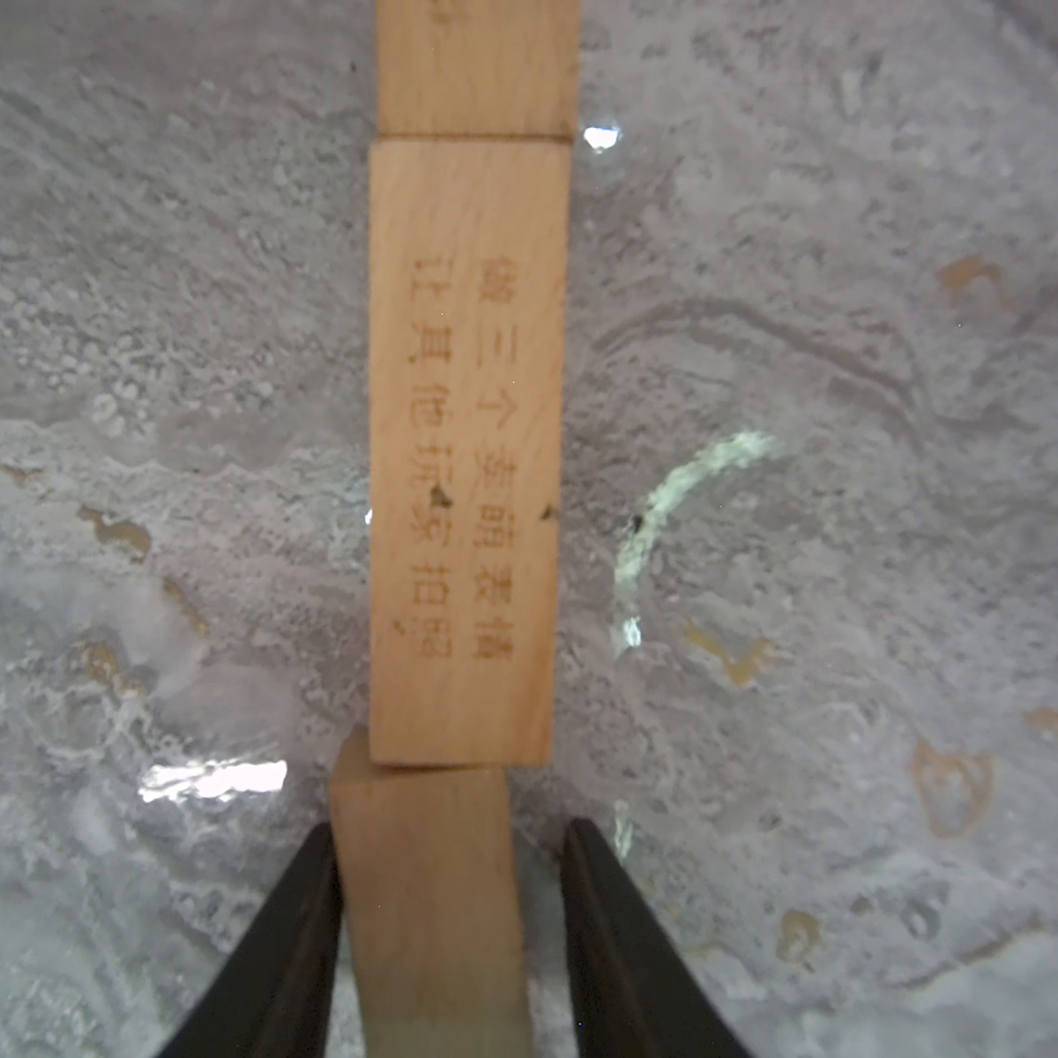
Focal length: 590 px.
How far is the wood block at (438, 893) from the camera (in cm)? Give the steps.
Actual size ≈ 2.4 cm
Opposite edges: (344, 904), (518, 884)
Size in pixels = √((518 − 344)² + (904 − 884)²) = 175 px
Depth = focal length × actual size ÷ size in pixels = 590 × 2.4 ÷ 175 = 8.1 cm
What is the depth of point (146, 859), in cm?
9.8
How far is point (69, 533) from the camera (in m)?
0.09
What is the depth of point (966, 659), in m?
0.09
